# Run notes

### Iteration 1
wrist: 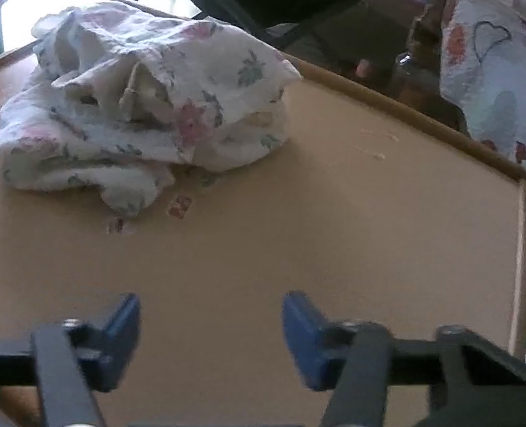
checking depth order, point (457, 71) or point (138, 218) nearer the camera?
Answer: Going with point (138, 218).

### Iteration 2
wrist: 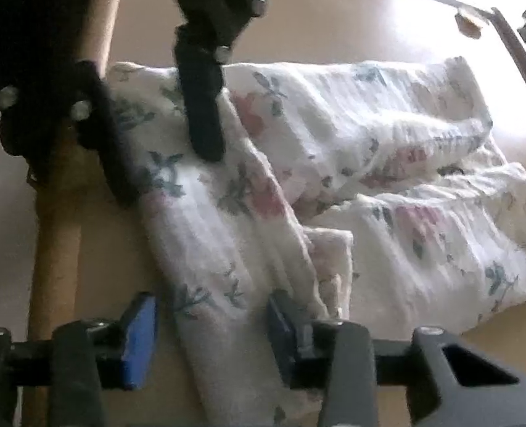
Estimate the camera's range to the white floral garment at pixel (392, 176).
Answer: The depth is 22 cm.
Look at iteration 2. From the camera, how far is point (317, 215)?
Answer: It's roughly 20 cm from the lens.
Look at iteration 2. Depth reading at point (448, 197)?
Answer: 21 cm.
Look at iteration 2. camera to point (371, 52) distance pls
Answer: Estimated at 30 cm.
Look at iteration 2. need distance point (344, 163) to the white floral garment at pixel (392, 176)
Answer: 3 cm or so.
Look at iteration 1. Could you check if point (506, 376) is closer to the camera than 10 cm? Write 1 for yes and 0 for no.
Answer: 1
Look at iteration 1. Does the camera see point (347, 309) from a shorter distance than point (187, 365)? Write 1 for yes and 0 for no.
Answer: 0
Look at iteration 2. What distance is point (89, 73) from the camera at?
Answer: Roughly 15 cm.
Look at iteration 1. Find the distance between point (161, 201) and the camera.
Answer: Point (161, 201) sits about 29 cm away.
